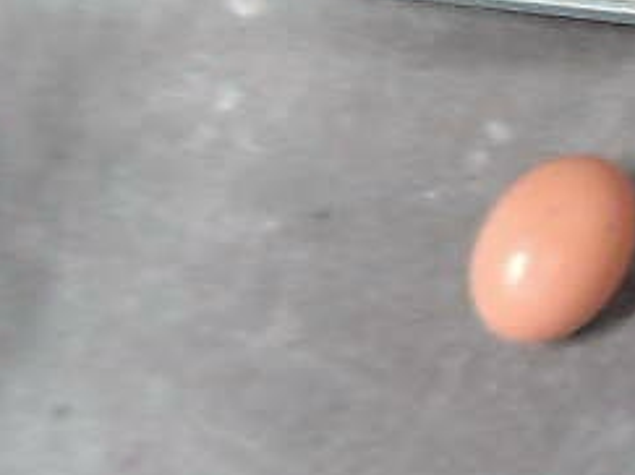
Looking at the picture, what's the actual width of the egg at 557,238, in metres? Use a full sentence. A gripper closing on the egg at 557,238 needs an opening of about 0.045 metres.
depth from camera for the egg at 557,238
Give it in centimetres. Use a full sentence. Along the camera's viewing axis, the egg at 557,238 is 32.6 centimetres out.
